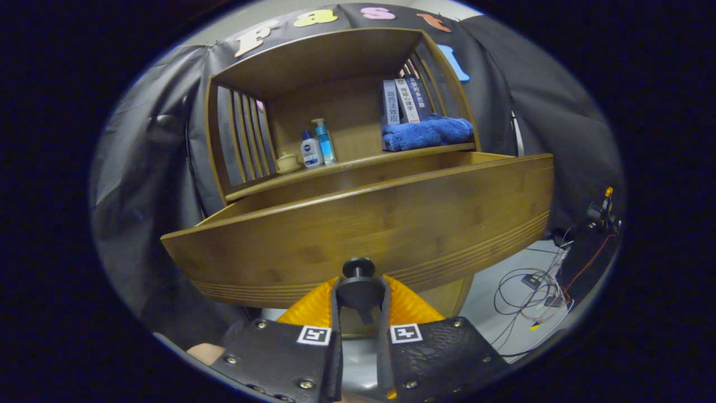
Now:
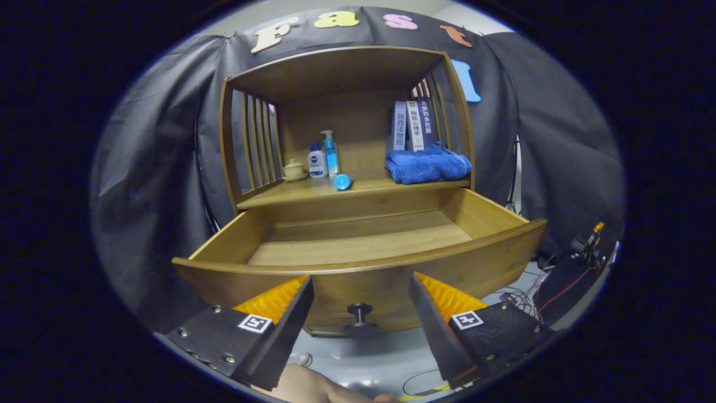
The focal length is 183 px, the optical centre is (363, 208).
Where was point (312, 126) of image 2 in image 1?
[302, 118]
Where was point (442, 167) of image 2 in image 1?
[442, 129]
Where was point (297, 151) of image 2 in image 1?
[289, 144]
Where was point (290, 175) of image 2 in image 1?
[284, 167]
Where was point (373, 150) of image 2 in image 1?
[368, 134]
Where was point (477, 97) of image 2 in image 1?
[466, 76]
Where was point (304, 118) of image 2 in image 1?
[293, 111]
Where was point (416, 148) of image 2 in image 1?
[412, 122]
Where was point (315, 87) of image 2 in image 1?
[300, 78]
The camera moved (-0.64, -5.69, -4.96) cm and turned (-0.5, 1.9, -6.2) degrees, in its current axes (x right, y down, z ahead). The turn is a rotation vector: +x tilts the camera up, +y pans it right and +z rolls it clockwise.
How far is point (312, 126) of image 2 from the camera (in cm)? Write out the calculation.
Same point in image 1: (302, 118)
Lens distortion: too large to triangulate
Estimated depth ≈ 62.0 cm
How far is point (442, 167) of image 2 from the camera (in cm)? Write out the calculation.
Same point in image 1: (442, 129)
Lens distortion: too large to triangulate
Estimated depth ≈ 33.4 cm
